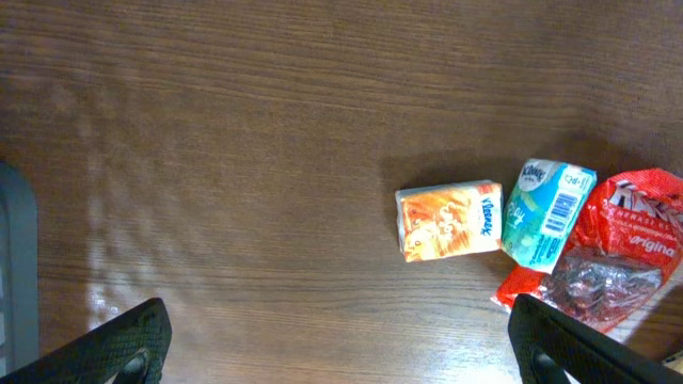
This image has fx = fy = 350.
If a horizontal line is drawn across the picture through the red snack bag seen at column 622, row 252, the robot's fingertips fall below it.
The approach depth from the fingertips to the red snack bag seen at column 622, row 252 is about 13.9 cm.
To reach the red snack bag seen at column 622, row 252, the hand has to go right.
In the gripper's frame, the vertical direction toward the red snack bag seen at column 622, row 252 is down.
